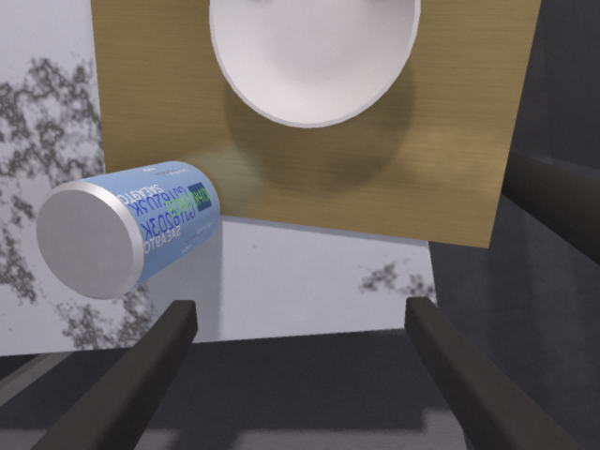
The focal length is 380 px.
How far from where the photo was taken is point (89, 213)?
0.710ft

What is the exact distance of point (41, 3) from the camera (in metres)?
0.310

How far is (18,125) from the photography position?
347 millimetres

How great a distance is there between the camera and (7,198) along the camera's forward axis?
1.223ft

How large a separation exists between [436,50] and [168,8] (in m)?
0.196

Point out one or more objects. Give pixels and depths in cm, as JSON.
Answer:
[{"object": "bowl", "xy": [312, 54], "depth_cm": 26.6}, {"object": "can", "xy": [125, 226], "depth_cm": 21.3}]

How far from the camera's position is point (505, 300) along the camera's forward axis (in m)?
1.059

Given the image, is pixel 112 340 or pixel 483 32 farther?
pixel 112 340

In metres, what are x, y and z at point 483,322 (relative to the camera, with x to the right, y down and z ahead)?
(0.522, 0.279, 1.091)

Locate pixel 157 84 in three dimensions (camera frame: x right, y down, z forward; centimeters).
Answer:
(-11.2, -11.1, 30.3)

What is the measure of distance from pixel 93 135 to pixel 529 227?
1.023m

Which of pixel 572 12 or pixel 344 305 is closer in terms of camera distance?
pixel 344 305

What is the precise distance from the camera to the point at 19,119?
345mm

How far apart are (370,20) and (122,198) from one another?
193 mm

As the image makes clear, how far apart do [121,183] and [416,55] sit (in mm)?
206

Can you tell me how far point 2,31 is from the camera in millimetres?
325

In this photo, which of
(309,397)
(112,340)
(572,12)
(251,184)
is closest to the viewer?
(251,184)

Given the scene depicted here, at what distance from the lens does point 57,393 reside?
67.2 centimetres
